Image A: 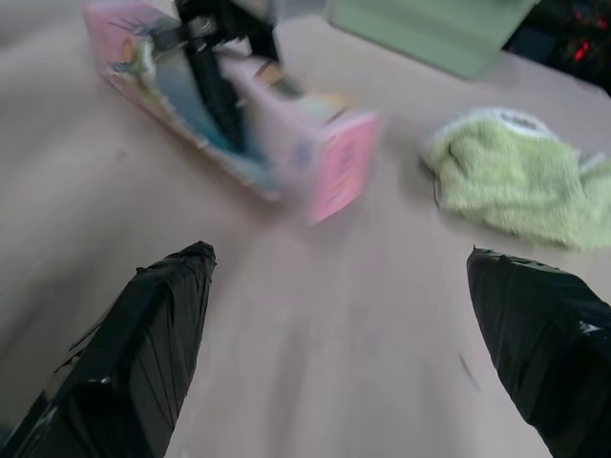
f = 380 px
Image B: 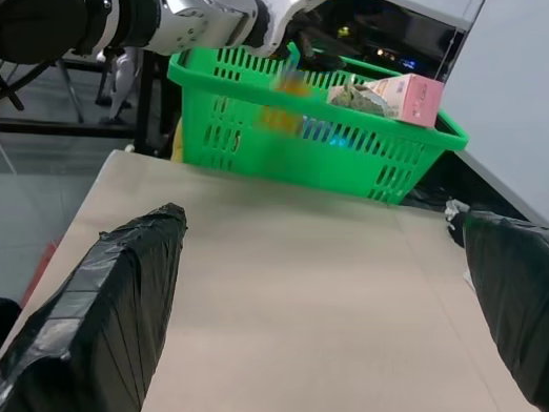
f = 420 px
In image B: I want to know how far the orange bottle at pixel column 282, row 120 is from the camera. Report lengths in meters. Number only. 0.525
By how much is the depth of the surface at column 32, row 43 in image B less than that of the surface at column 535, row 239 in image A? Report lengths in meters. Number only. 0.052
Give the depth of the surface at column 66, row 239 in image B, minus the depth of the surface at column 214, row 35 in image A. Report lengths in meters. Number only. 0.159
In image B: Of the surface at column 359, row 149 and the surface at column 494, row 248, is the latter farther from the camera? No
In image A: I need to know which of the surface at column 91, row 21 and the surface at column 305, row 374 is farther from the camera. surface at column 91, row 21
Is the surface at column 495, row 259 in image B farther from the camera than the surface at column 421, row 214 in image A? No
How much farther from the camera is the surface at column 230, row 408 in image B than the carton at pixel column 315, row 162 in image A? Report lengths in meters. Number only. 0.076
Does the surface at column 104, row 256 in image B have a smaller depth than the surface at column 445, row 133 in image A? Yes
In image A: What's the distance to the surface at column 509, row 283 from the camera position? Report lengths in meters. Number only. 0.082
